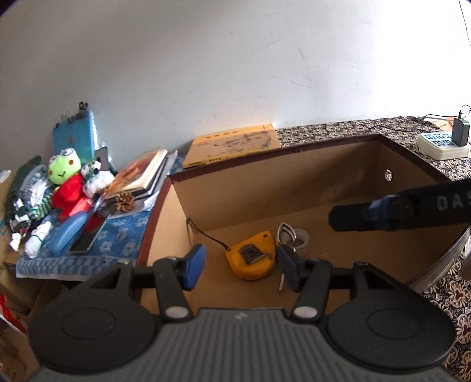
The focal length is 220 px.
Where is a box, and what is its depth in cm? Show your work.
Location: (238, 142)
Endpoints: (187, 153), (276, 134)
Size in pixels = sqrt((276 - 187)^2 + (153 - 134)^2) = 91 px
Real size: about 26.4 cm
Distance = focal length * real size / size in pixels = 220 * 26.4 / 91 = 63.8 cm
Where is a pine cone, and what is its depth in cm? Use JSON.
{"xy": [125, 199], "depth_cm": 47.9}
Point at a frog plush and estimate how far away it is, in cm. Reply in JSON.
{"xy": [64, 164], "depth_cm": 55.3}
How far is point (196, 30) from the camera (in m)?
0.511
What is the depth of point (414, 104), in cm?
58.7
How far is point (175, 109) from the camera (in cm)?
65.8
